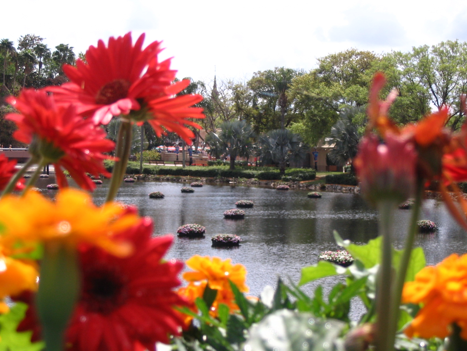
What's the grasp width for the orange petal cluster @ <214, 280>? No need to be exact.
Around 54mm.
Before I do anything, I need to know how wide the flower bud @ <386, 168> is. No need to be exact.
Around 33mm.
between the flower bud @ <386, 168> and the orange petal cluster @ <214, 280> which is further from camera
The orange petal cluster.
